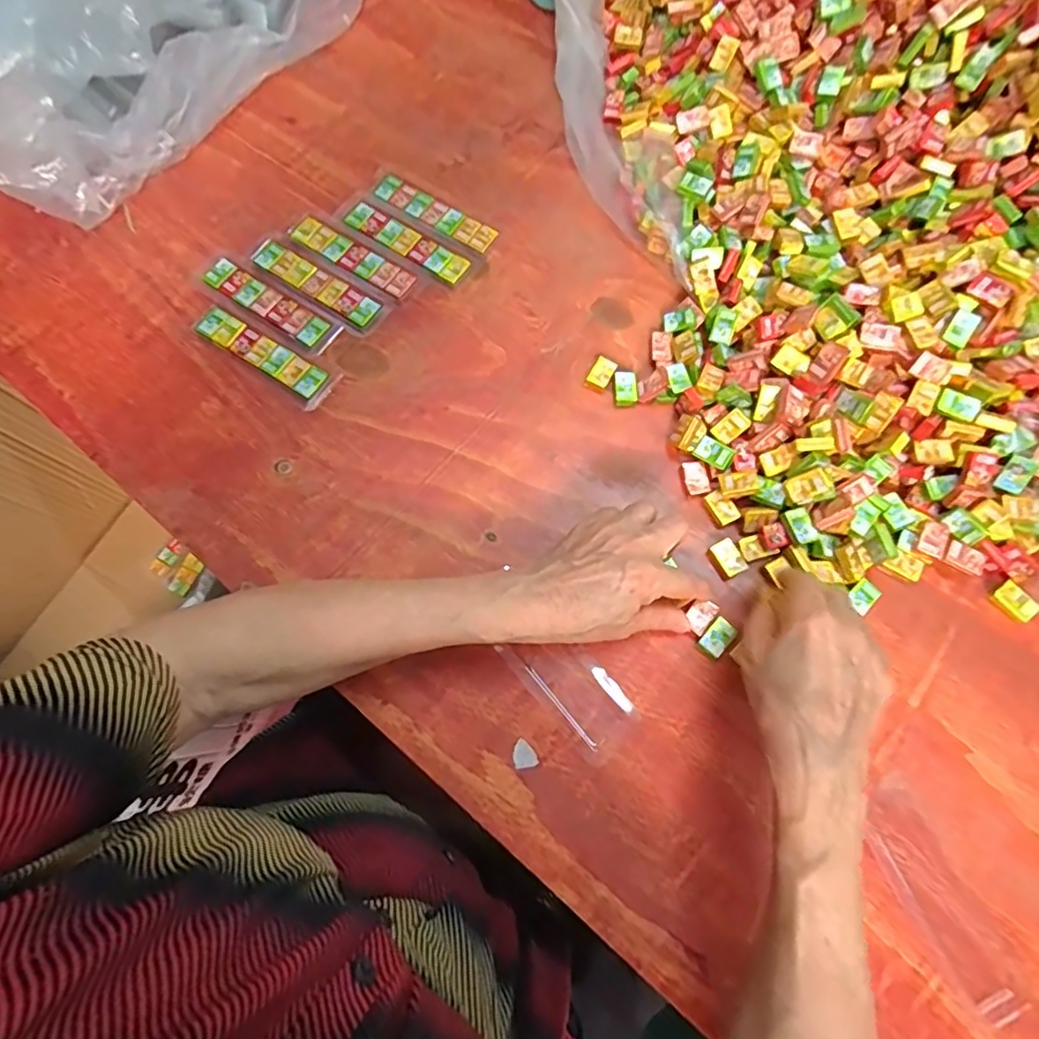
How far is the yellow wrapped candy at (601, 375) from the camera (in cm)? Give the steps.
Edge pixels: (609, 358), (593, 389)
True size ~ 2.7 cm
Size in the image = sqrt((609 - 593)**2 + (389 - 358)**2) = 35 px
Focal length ~ 570 px
Depth = focal length * true size / size in the image = 570 * 2.7 / 35 = 44.0 cm
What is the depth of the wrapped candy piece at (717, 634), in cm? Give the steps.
Edge pixels: (730, 623), (704, 654)
True size ~ 2.7 cm
Size in the image = sqrt((730 - 704)**2 + (654 - 623)**2) = 40 px
Depth = focal length * true size / size in the image = 570 * 2.7 / 40 = 38.5 cm
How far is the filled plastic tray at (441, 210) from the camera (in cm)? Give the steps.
Edge pixels: (377, 183), (492, 245)
True size ~ 11.4 cm
Size in the image = sqrt((492 - 377)**2 + (245 - 183)**2) = 131 px
Depth = focal length * true size / size in the image = 570 * 11.4 / 131 = 49.6 cm
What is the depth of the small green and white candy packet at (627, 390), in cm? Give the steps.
Edge pixels: (625, 370), (625, 407)
True size ~ 2.9 cm
Size in the image = 407 - 370 = 37 px
Depth = focal length * true size / size in the image = 570 * 2.9 / 37 = 44.7 cm
